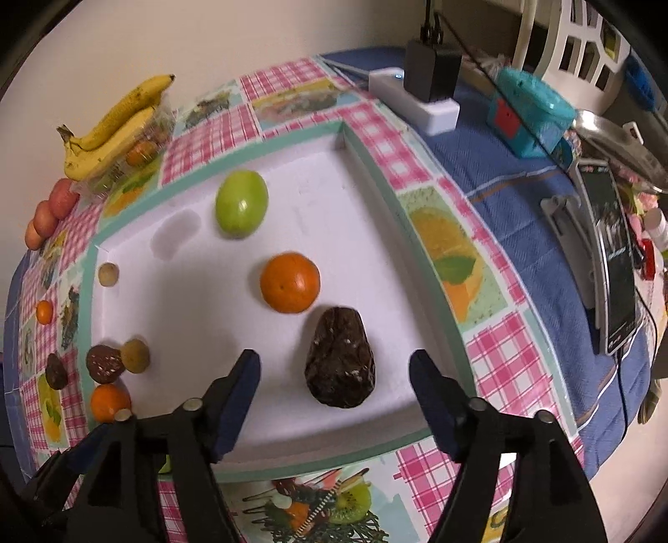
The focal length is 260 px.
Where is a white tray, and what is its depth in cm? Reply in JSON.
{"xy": [186, 293], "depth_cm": 17.4}
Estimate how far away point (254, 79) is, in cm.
29.4
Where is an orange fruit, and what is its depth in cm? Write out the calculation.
Location: (288, 280)
Edges: (290, 252), (290, 313)
Apparent span = 313 - 252 = 61 px
Real span: about 3.4 cm
Depth = focal length * real span / apparent span = 260 * 3.4 / 61 = 14.5 cm
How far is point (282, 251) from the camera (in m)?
0.176
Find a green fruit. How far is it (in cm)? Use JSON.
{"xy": [242, 199], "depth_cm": 15.5}
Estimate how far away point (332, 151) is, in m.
0.204
